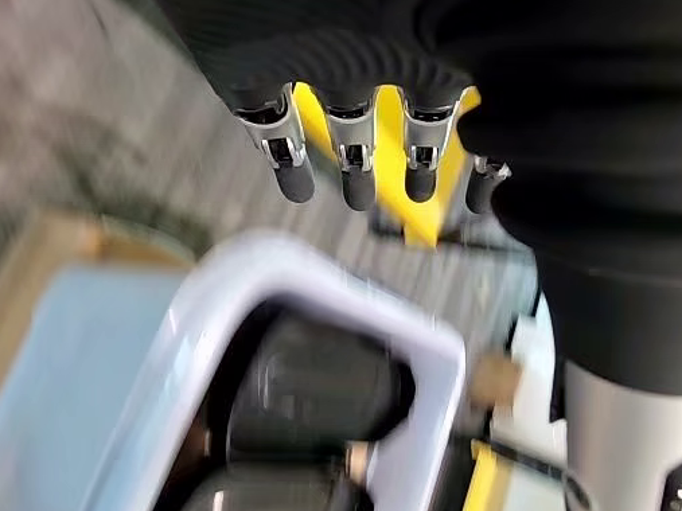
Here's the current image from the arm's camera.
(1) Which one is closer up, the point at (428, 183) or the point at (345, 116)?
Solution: The point at (345, 116).
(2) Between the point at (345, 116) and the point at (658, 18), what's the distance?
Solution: 116 millimeters.
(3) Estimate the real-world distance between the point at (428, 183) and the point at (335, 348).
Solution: 216 millimeters.
